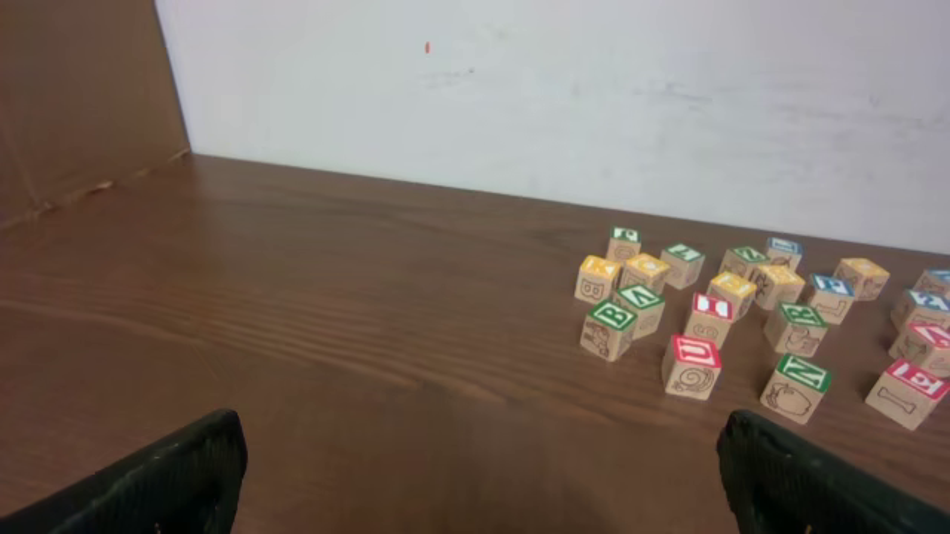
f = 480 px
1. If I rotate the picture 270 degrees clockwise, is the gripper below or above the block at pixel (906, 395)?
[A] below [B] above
A
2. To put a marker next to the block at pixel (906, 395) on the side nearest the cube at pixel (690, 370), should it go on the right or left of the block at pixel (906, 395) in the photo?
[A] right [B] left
B
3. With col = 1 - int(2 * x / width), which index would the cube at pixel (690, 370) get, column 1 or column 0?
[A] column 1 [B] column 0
B
